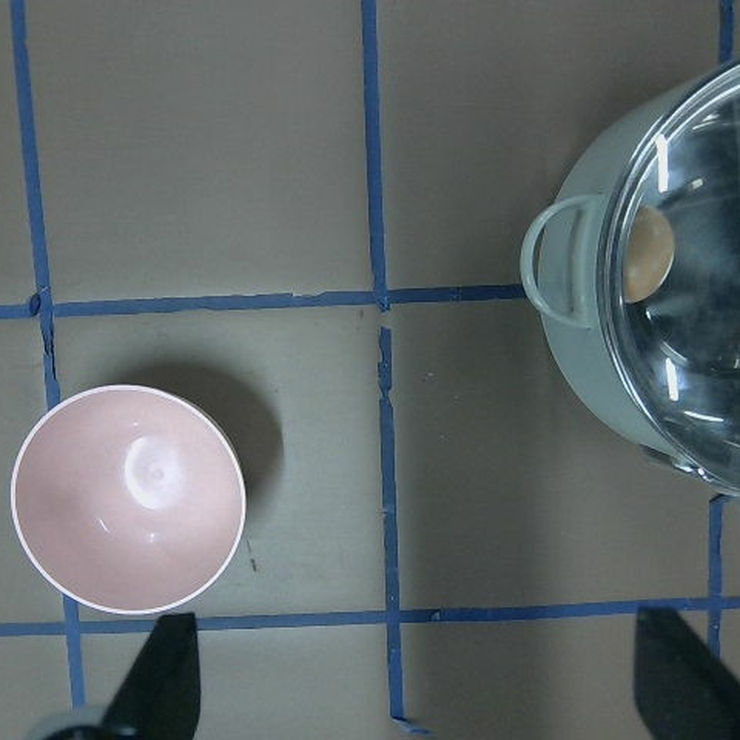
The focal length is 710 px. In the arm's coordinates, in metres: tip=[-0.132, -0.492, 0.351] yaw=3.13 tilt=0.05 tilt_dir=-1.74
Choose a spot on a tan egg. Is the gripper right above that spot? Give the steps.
Tan egg: at (651, 247)
Spot straight below the gripper: (373, 419)
Offset right in the image ≈ 0.168 m
Offset up in the image ≈ 0.112 m
Image right, in the arm's axes = (cos(yaw), sin(yaw)) = (cos(3.13), sin(3.13)) = (-1.000, 0.012)
Image up, in the arm's axes = (-sin(yaw), cos(yaw)) = (-0.012, -1.000)
Move = offset right * image right + offset up * image up = 0.168 * (-1.000, 0.012) + 0.112 * (-0.012, -1.000) = (-0.169, -0.110) m
Goal = tip + move = (-0.132, -0.492) + (-0.169, -0.110) = (-0.301, -0.602) m
Length of the move = sqrt((-0.169)^2 + (-0.110)^2) = 0.202 m
Lined up (within 0.02 m)? 0.202 >= 0.02, so no
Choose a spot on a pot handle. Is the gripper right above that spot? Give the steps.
Pot handle: at (589, 204)
Spot straight below the gripper: (373, 419)
Offset right in the image ≈ 0.115 m
Offset up in the image ≈ 0.131 m
Image right, in the arm's axes = (cos(yaw), sin(yaw)) = (cos(3.13), sin(3.13)) = (-1.000, 0.012)
Image up, in the arm's axes = (-sin(yaw), cos(yaw)) = (-0.012, -1.000)
Move = offset right * image right + offset up * image up = 0.115 * (-1.000, 0.012) + 0.131 * (-0.012, -1.000) = (-0.117, -0.130) m
Goal = tip + move = (-0.132, -0.492) + (-0.117, -0.130) = (-0.249, -0.622) m
Length of the move = sqrt((-0.117)^2 + (-0.130)^2) = 0.175 m
Lined up (within 0.02 m)? 0.175 >= 0.02, so no
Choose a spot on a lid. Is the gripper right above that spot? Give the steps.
Lid: at (723, 273)
Spot straight below the gripper: (373, 419)
Offset right in the image ≈ 0.233 m
Offset up in the image ≈ 0.098 m
Image right, in the arm's axes = (cos(yaw), sin(yaw)) = (cos(3.13), sin(3.13)) = (-1.000, 0.012)
Image up, in the arm's axes = (-sin(yaw), cos(yaw)) = (-0.012, -1.000)
Move = offset right * image right + offset up * image up = 0.233 * (-1.000, 0.012) + 0.098 * (-0.012, -1.000) = (-0.234, -0.095) m
Goal = tip + move = (-0.132, -0.492) + (-0.234, -0.095) = (-0.366, -0.587) m
Length of the move = sqrt((-0.234)^2 + (-0.095)^2) = 0.253 m
Lined up (within 0.02 m)? 0.253 >= 0.02, so no
